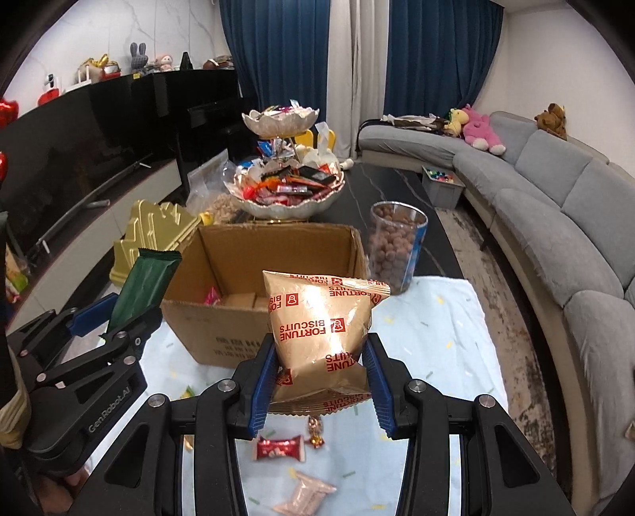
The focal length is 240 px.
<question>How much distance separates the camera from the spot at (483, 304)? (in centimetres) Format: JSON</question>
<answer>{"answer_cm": 91.5}</answer>
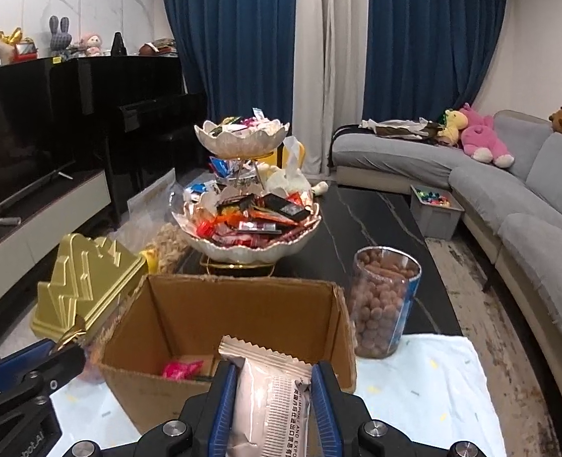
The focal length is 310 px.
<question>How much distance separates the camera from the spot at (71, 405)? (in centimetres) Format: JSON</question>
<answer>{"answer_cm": 31.4}</answer>
